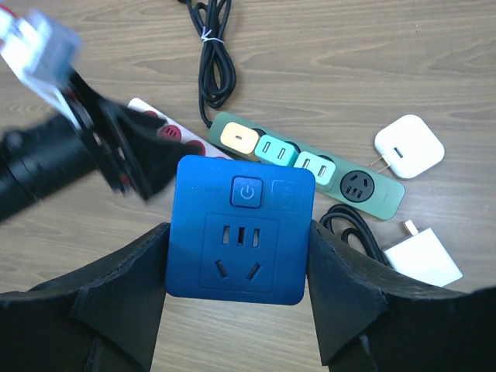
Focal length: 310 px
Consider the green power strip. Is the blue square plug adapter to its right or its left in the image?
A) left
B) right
A
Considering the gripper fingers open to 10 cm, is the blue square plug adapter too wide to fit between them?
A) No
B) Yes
A
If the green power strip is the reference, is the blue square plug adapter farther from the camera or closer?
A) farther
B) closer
B
